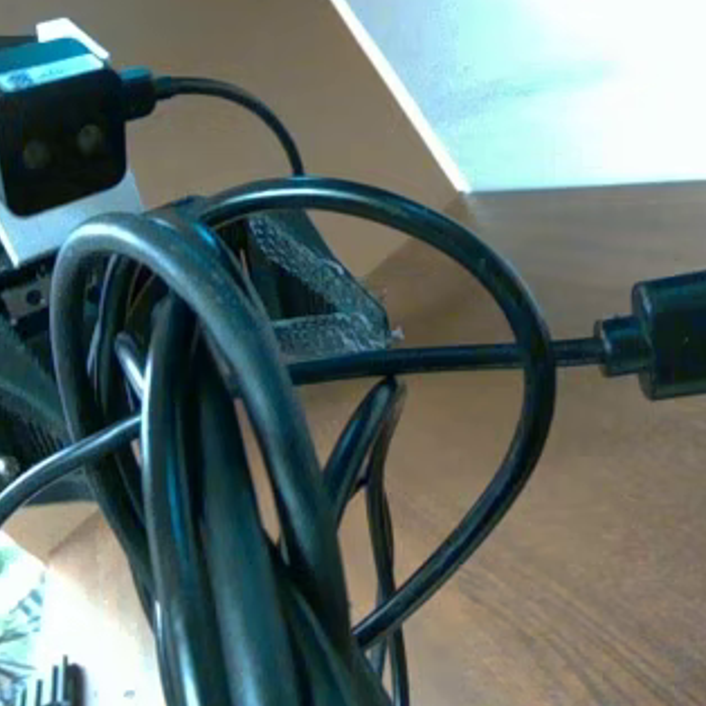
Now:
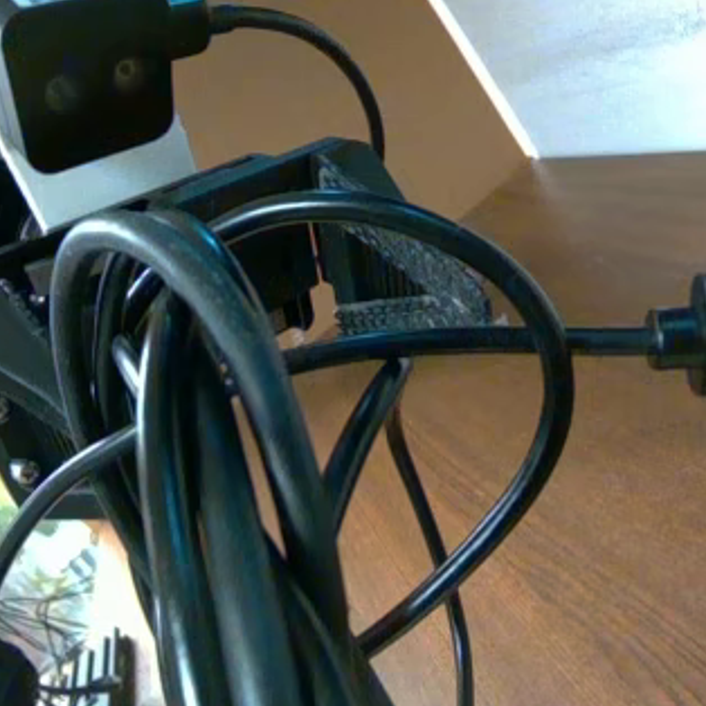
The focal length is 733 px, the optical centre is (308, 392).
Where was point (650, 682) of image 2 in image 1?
[565, 668]
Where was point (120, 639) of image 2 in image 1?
[68, 666]
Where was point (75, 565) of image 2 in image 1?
[23, 605]
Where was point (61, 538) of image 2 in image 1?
[10, 577]
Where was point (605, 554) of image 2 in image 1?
[526, 555]
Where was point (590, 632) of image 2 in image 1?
[512, 627]
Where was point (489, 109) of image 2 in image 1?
[421, 146]
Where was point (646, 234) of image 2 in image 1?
[564, 261]
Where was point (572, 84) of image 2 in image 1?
[495, 123]
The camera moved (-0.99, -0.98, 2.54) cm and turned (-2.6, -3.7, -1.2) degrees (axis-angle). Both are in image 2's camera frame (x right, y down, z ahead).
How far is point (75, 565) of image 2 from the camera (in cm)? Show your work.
Same point in image 1: (23, 605)
Lens distortion: small
Corrected for the turn = (23, 605) rotated by (2.6, 3.7, 1.2) degrees = (75, 560)
Disparity in y = 560 - 565 = -5 px, too small to triangulate
Estimated depth ≈ 257.8 cm
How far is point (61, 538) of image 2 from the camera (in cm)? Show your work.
Same point in image 1: (10, 577)
Lens distortion: small
Corrected for the turn = (10, 577) rotated by (2.6, 3.7, 1.2) degrees = (63, 533)
Disparity in y = 533 - 538 = -5 px, too small to triangulate
Estimated depth ≈ 258.4 cm
